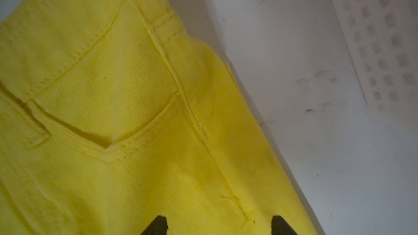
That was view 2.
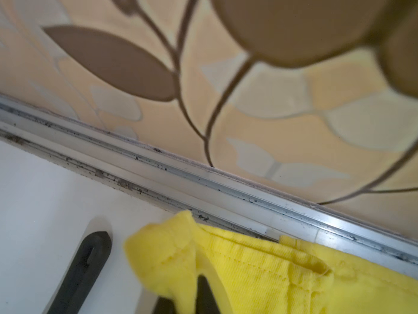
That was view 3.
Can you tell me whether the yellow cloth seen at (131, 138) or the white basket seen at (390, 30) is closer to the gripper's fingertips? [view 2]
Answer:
yellow cloth
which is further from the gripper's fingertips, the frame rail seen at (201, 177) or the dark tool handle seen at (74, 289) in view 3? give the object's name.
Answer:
frame rail
